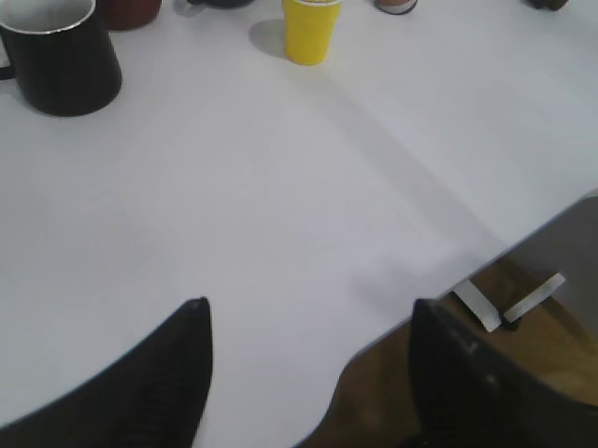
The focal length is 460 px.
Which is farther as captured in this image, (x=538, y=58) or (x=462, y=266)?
(x=538, y=58)

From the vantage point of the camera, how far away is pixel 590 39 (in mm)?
608

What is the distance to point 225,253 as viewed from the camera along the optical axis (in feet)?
1.180

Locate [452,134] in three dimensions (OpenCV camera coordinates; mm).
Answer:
(156, -75, 470)

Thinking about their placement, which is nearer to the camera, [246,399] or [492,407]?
[492,407]

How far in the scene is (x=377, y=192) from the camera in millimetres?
413

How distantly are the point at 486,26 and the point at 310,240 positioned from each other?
1.364 feet

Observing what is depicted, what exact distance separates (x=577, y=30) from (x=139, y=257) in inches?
24.62

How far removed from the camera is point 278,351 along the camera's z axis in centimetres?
31.8

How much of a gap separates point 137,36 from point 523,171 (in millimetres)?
430

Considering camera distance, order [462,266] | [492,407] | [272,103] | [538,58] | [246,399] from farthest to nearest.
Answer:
[538,58]
[272,103]
[462,266]
[246,399]
[492,407]

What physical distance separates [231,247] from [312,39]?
25.2 centimetres

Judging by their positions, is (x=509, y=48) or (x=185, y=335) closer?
(x=185, y=335)

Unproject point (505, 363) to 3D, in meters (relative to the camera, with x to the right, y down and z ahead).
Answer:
(0.037, 0.028, 0.084)

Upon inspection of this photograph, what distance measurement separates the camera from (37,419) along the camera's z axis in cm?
6.7

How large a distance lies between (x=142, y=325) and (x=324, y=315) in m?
0.128

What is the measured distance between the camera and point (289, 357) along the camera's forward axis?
31.6cm

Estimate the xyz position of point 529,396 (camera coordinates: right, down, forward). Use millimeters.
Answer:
(37, 30, 75)

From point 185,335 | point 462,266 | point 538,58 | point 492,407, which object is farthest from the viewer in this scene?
point 538,58

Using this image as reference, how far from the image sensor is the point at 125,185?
389 mm

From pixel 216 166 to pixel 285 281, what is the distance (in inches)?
5.06

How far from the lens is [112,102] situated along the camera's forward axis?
1.466 feet

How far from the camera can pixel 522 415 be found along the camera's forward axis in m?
0.070
